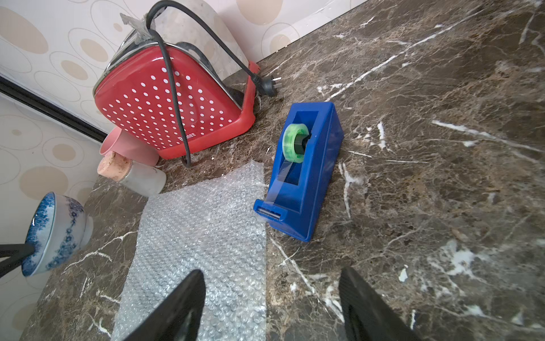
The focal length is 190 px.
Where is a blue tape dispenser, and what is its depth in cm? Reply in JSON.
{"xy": [313, 135], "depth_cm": 21.8}
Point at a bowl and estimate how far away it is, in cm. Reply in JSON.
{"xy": [61, 225], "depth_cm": 27.3}
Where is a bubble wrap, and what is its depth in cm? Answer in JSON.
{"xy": [201, 229], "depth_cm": 33.3}
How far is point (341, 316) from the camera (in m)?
0.190
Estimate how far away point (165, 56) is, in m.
0.256
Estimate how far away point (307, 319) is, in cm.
20.3
